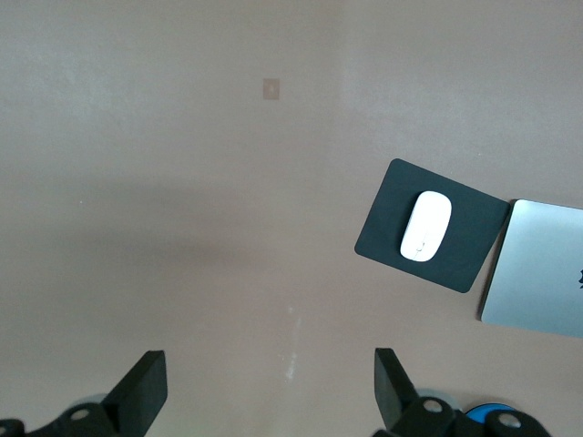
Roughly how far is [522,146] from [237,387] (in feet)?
2.02

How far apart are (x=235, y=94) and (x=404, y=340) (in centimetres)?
48.8

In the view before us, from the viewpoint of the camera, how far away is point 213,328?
0.60 meters

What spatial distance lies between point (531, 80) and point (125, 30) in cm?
60.0

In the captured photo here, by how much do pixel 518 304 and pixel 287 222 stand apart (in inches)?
16.02

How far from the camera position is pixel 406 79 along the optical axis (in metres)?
0.52

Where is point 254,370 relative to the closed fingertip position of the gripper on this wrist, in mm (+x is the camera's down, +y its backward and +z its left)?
(198, -451, 59)

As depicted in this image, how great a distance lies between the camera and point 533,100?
523mm

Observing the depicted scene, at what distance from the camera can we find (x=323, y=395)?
0.62 m

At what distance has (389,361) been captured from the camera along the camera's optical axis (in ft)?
0.44

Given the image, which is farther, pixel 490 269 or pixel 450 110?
pixel 490 269

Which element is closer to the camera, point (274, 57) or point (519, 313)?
point (274, 57)

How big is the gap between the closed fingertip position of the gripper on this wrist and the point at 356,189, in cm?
41.7

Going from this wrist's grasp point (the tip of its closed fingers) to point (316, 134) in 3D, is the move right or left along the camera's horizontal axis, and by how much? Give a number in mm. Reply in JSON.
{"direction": "right", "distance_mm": 44}

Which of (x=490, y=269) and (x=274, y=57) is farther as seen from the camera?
(x=490, y=269)

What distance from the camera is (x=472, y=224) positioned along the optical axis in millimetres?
560

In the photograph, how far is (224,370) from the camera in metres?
0.62

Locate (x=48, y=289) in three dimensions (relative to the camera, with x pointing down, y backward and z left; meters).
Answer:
(0.112, -0.587, 0.412)

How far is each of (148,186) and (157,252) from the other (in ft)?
0.36

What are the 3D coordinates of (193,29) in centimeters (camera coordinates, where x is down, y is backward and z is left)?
(-27.9, -50.6, 14.5)

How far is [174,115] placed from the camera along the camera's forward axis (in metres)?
0.53

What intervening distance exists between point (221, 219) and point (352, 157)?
0.23m

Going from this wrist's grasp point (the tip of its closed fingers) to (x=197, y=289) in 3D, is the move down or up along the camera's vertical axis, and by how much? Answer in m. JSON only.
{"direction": "down", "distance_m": 0.050}

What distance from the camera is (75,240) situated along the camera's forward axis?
1.870ft

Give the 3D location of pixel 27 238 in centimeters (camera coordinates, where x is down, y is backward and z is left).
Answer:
(2.7, -57.0, 43.4)
